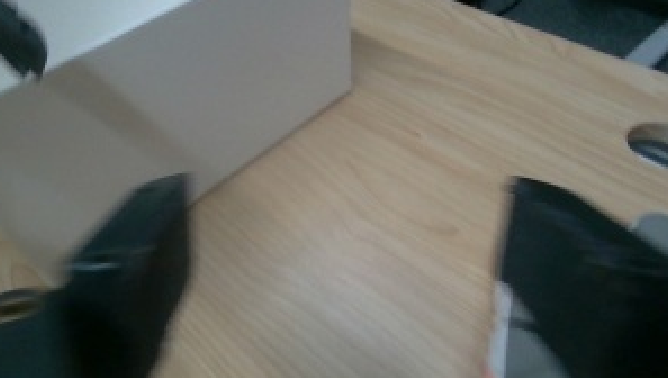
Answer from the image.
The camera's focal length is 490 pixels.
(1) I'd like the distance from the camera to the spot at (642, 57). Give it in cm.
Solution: 137.0 centimeters
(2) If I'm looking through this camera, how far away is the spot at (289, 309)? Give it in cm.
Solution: 29.6 centimeters
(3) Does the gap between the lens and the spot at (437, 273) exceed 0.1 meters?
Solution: yes
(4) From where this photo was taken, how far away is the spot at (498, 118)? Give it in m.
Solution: 0.399 meters
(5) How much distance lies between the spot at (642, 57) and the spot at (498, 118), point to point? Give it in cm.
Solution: 123.3 centimeters
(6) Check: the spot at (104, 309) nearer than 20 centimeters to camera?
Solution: yes
